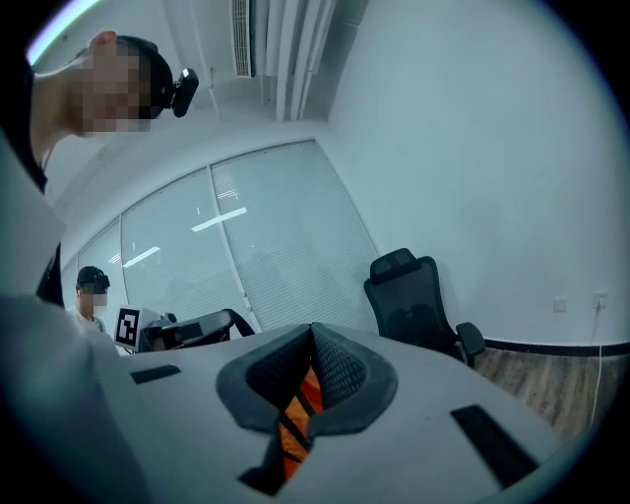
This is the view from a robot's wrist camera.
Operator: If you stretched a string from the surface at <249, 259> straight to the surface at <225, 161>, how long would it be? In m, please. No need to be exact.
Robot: About 0.97 meters.
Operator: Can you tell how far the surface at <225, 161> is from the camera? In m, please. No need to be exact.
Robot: About 1.16 meters.
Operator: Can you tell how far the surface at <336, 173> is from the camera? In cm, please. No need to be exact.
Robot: About 134 centimeters.
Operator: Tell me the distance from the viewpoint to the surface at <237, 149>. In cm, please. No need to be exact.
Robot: About 120 centimeters.
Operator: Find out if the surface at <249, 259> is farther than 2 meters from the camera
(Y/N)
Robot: N.
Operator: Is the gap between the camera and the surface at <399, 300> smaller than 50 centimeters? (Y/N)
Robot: N.
